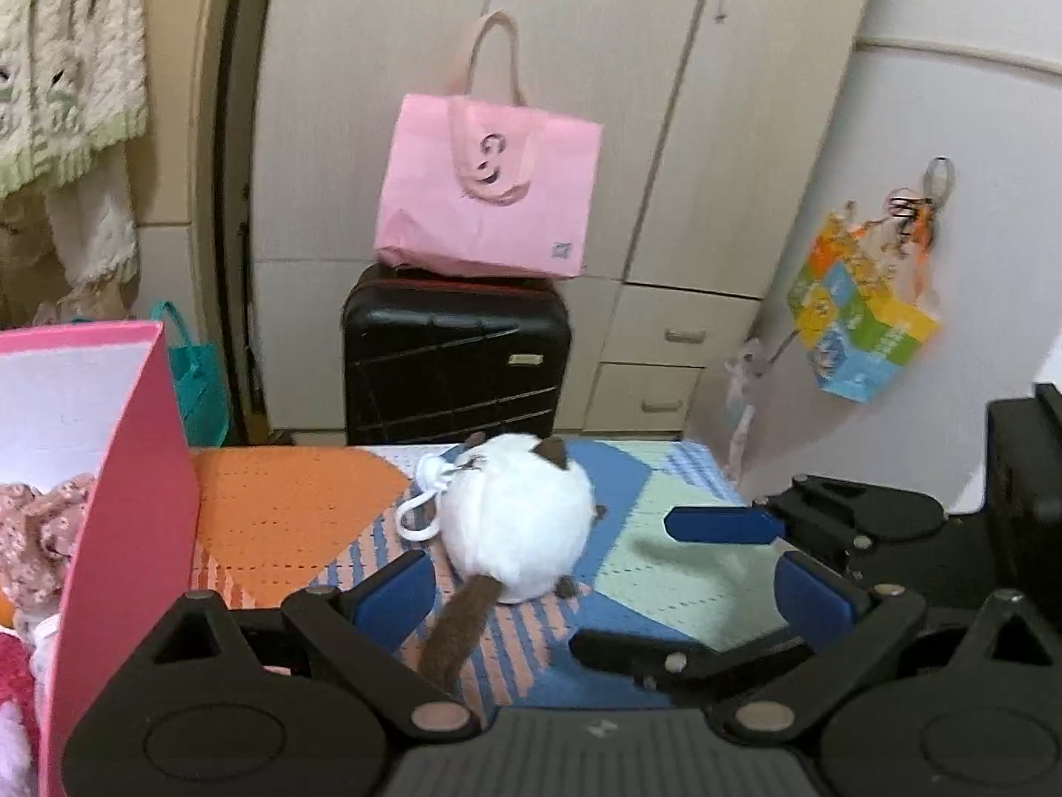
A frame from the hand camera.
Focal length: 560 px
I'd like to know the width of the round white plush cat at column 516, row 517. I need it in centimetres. 6.9 cm
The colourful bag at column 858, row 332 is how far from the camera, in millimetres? 753 mm
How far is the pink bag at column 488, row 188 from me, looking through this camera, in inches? 29.5 in
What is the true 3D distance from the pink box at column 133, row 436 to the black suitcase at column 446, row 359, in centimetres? 63.9 cm
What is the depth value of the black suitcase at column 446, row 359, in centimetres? 78.4 cm
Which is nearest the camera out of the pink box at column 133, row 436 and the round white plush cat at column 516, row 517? The pink box
